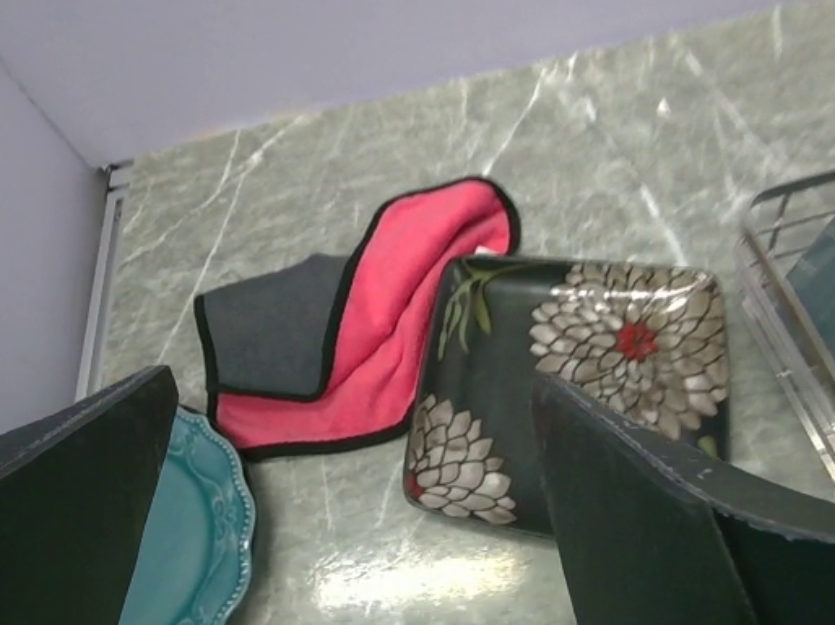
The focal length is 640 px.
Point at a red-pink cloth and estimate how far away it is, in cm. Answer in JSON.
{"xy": [428, 228], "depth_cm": 49.5}
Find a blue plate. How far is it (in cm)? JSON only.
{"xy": [192, 572], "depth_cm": 41.7}
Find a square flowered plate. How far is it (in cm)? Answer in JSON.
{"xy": [632, 333], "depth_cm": 43.7}
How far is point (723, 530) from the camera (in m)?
0.066
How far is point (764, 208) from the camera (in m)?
0.473
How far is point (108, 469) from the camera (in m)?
0.114
